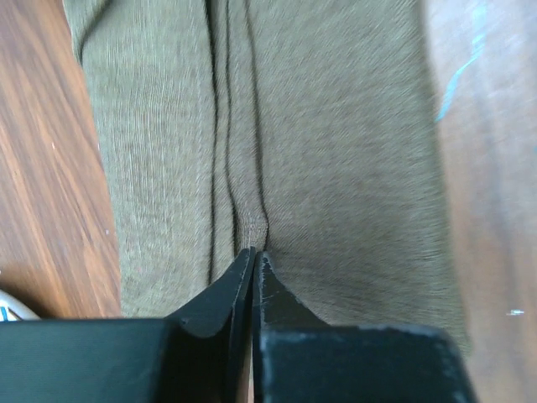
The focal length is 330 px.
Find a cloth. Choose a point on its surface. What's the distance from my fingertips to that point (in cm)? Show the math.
Where the fingertips would meet: at (255, 258), depth ~ 14.8 cm
Cloth: at (262, 123), depth ~ 14.6 cm
Forward = object depth - fingertip depth = 14.6 - 14.8 = -0.2 cm
Right of the fingertips ~ 0.3 cm
Down from the fingertips ~ -6.0 cm
Total distance = sqrt(forward**2 + right**2 + down**2) = sqrt((-0.2)**2 + 0.3**2 + (-6.0)**2) = 6.0 cm
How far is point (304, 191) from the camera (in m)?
0.14
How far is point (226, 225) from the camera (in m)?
0.16
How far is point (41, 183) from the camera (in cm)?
21.0
